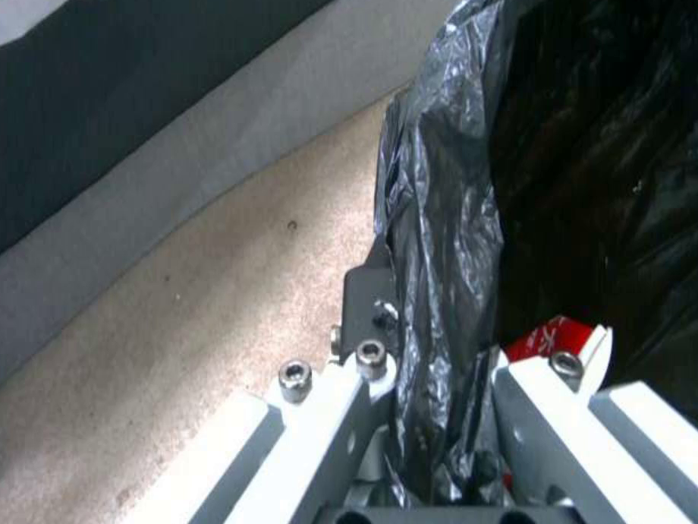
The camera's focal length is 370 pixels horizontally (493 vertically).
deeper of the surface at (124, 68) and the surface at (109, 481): The surface at (109, 481)
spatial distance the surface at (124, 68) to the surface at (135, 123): 50 millimetres
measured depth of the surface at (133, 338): 535 millimetres
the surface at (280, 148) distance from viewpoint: 663 millimetres
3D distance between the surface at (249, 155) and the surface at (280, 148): 57 millimetres
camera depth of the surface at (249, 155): 639 millimetres
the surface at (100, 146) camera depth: 391 millimetres
